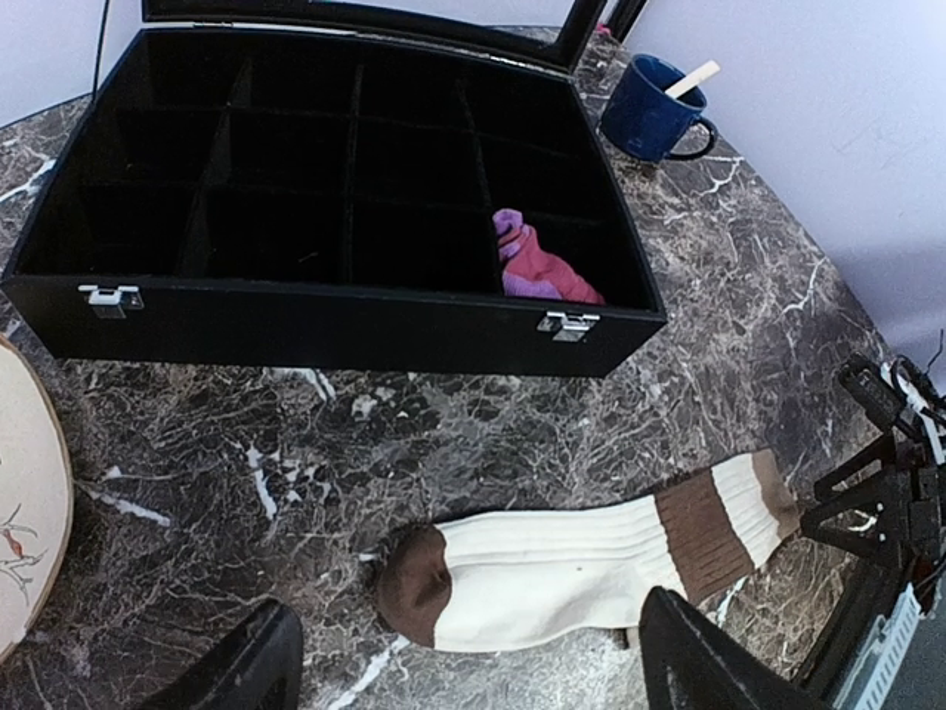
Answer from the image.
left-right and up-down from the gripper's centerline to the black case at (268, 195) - left: 10.9 centimetres; up: 6.1 centimetres
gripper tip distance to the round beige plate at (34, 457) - 24.1 centimetres
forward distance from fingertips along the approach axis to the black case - 21.2 centimetres
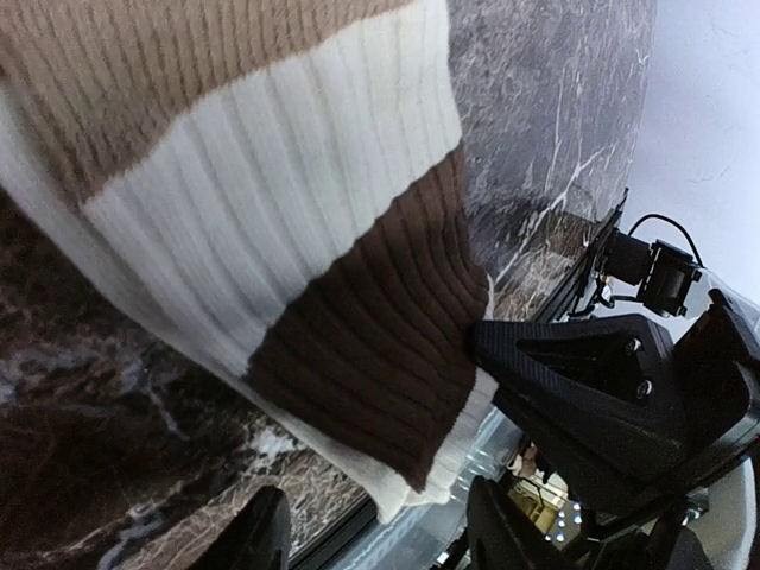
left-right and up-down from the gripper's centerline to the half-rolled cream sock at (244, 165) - left: 2.3 centimetres; up: 7.7 centimetres
